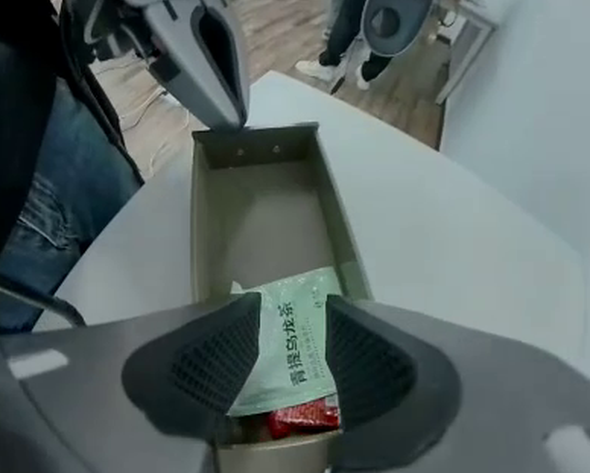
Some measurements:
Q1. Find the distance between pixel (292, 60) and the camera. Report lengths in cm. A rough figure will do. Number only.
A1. 141

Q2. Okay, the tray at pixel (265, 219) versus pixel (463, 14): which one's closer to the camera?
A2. tray at pixel (265, 219)

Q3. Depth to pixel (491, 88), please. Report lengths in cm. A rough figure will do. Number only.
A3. 73

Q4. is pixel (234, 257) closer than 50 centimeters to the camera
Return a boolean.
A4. True

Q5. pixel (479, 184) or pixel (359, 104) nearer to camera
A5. pixel (479, 184)

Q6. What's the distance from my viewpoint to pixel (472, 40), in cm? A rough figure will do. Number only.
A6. 97

